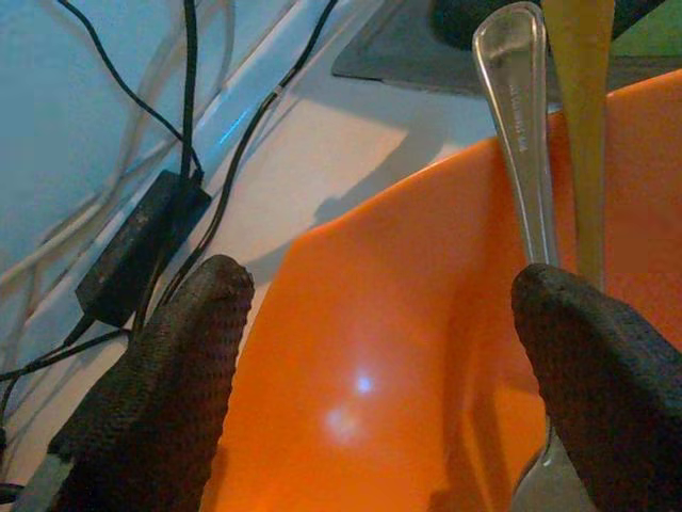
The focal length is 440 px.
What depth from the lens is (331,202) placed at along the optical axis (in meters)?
0.285

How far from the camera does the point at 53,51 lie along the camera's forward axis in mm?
317

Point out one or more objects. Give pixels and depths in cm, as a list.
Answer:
- spoon handle (517,107): 11.8 cm
- power adapter (133,251): 35.8 cm

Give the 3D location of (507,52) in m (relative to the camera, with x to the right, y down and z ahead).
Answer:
(0.046, -0.059, 0.123)

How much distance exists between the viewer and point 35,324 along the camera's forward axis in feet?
1.276

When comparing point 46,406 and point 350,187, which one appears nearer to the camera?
point 350,187

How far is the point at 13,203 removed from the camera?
349 millimetres

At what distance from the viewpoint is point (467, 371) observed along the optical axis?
0.548 ft

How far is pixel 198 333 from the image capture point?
74 millimetres

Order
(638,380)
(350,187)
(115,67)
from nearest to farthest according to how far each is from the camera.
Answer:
(638,380)
(350,187)
(115,67)

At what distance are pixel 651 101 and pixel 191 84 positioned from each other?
0.309 m

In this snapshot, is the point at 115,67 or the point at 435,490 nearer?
the point at 435,490

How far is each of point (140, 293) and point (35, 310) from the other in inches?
4.51

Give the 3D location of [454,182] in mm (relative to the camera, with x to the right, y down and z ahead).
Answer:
(35, -24, 137)

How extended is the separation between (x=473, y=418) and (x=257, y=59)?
365 millimetres

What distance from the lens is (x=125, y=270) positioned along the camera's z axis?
35.7 cm

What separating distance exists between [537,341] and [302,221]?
219mm

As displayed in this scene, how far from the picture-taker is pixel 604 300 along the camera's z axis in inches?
3.01
